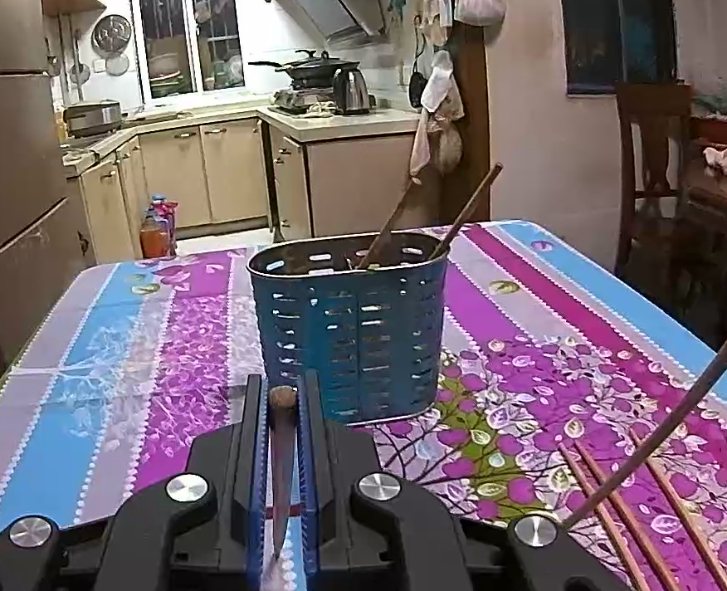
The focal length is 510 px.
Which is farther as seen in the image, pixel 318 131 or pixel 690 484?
pixel 318 131

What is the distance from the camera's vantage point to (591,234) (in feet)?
6.322

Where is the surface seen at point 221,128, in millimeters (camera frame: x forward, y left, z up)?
(2935, 858, 1026)

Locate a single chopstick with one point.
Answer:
(279, 485)

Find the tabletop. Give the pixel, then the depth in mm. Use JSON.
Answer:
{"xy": [572, 319], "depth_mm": 559}

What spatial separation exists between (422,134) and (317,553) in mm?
1732

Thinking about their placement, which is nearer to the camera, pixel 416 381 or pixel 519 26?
pixel 416 381

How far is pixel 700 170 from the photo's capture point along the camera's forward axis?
120.1 cm

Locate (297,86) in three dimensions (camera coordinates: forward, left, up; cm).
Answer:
(240.3, 31.1, 104.5)

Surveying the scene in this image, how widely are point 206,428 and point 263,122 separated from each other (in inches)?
105.89

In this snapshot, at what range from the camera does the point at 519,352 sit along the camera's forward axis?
1.669 feet

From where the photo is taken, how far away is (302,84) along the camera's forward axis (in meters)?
2.302

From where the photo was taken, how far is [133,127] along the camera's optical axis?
275.1cm

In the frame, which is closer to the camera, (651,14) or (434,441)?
(434,441)

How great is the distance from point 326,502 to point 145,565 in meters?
0.033

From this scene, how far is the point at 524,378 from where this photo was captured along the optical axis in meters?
0.468

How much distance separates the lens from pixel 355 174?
1825mm

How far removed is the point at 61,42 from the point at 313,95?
198.8 cm

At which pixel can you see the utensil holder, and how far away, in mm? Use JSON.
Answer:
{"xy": [352, 332], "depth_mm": 379}

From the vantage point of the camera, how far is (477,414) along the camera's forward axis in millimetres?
427
